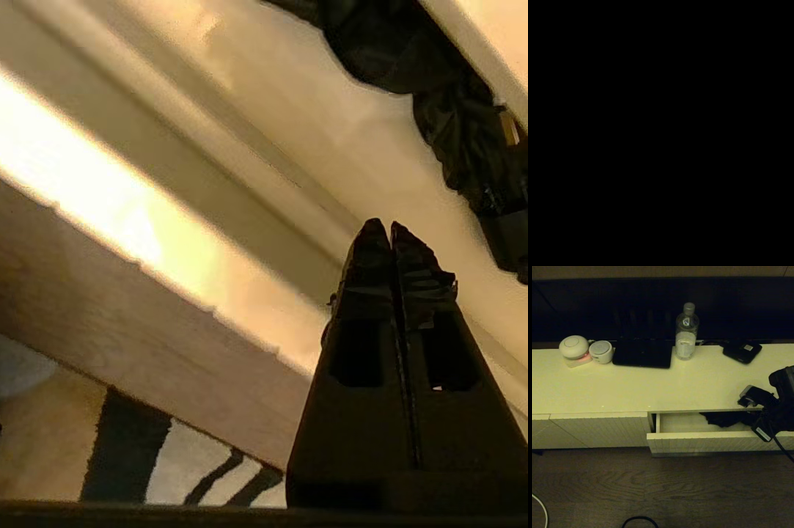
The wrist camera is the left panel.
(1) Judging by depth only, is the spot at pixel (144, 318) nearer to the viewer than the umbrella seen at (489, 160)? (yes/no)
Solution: no
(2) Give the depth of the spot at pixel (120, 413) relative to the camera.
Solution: 65.4 centimetres
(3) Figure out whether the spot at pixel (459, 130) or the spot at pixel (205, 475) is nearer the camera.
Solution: the spot at pixel (459, 130)
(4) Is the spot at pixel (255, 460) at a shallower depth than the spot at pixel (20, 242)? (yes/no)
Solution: no
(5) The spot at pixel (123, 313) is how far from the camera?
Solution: 60.6 centimetres
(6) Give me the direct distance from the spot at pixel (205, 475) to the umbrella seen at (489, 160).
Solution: 63.7 centimetres
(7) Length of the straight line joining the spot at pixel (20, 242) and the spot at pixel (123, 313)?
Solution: 13.4 centimetres
